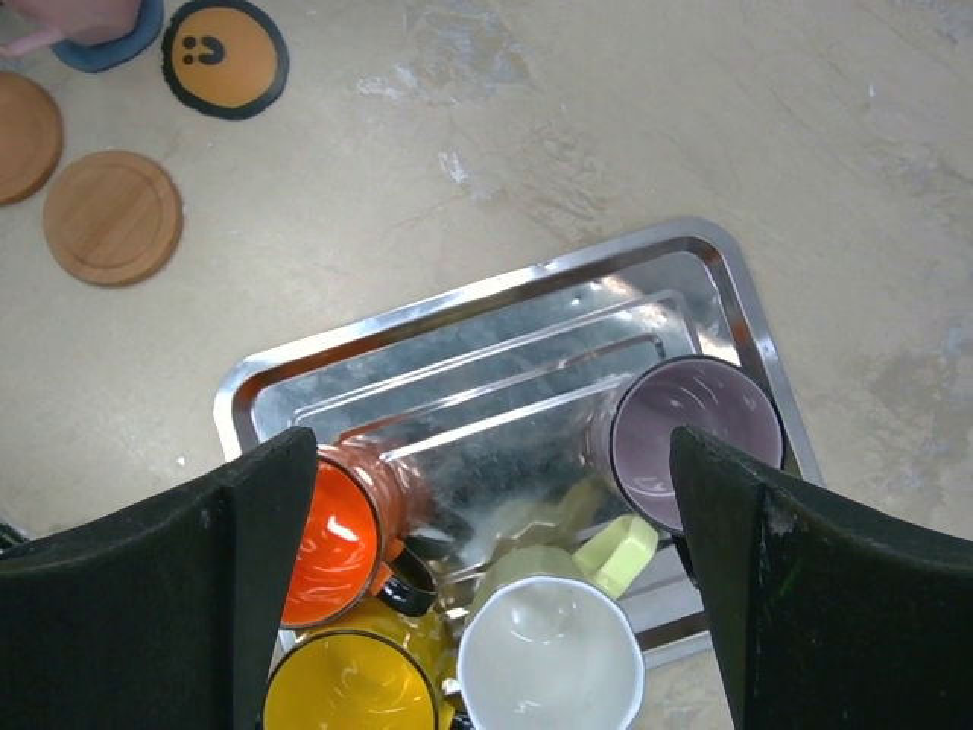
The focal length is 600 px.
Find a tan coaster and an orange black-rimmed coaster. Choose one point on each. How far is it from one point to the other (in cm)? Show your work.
Tan coaster: pixel (113, 206), depth ≈ 38.9 cm
Orange black-rimmed coaster: pixel (224, 49), depth ≈ 40.1 cm
Offset across the image ≈ 12.9 cm
Depth offset = 40.1 − 38.9 = 1.2 cm
Total distance = √(offset across the image² + depth offset²) = √(12.9² + 1.2²) = 13.0 cm
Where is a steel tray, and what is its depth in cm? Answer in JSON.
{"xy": [481, 379], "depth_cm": 38.5}
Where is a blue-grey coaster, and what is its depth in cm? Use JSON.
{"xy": [93, 60], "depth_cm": 39.9}
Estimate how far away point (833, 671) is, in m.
0.077
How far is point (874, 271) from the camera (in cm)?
38.8
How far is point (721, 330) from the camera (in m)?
0.385
